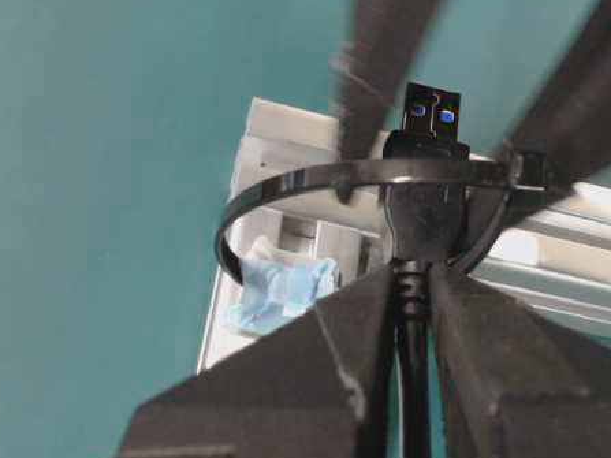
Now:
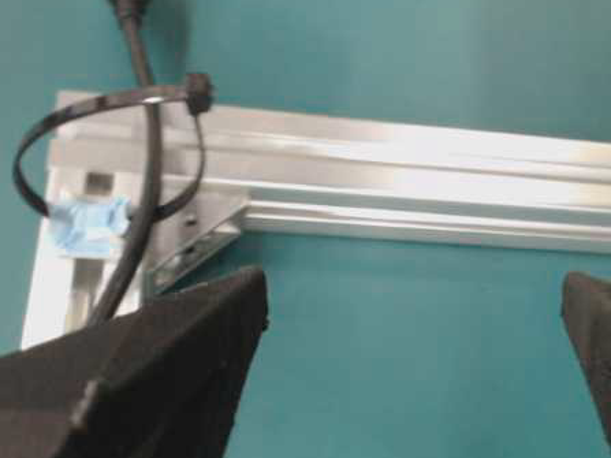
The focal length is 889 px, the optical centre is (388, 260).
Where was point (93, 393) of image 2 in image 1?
on the gripper
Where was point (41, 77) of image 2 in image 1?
[213, 63]
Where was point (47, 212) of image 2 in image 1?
[240, 276]
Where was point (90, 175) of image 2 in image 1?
[285, 222]
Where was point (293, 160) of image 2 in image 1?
[533, 233]
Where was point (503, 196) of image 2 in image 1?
out of view
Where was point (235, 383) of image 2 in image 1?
on the gripper
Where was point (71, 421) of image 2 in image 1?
on the gripper
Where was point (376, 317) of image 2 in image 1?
hidden
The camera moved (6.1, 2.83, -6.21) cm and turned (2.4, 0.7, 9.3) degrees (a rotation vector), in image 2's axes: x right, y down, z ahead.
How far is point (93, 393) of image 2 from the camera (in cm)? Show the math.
Match in image 1: it moves with the camera, so can't triangulate
Depth: about 8.2 cm
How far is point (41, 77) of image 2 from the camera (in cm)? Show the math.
Match in image 1: (213, 63)
Lens distortion: small
Corrected for the turn = (213, 63) rotated by (-2.4, -0.7, -9.3) degrees = (177, 133)
Disparity in x = 177 - 41 = 136 px
Pixels from centre = 177 - 388 = -211 px
Depth = (focal length * move right - pixels from centre * move ahead) / disparity = (889 * 6.1 - (-211) * (-6.21)) / 136 = (5422.9 - 1310.31) / 136 = 4112.59 / 136 = 30.2 cm
